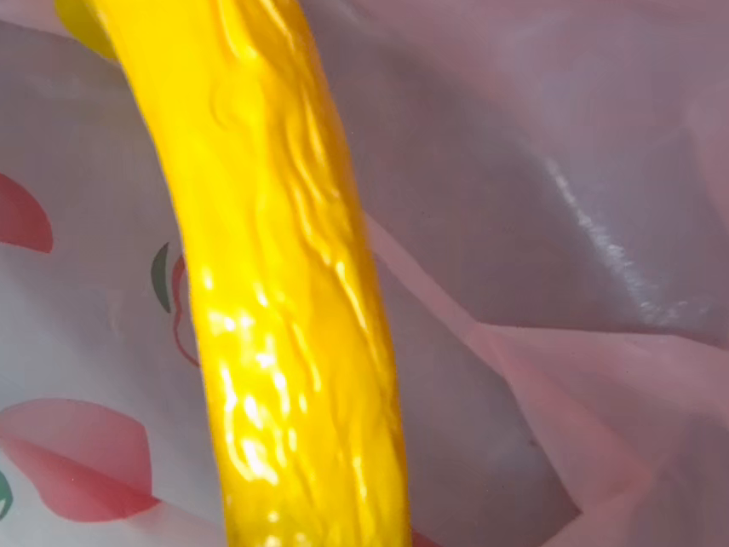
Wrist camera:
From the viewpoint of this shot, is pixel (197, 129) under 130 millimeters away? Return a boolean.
True

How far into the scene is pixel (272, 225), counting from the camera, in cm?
6.5

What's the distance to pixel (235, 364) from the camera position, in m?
0.066

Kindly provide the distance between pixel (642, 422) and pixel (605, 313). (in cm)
3.8

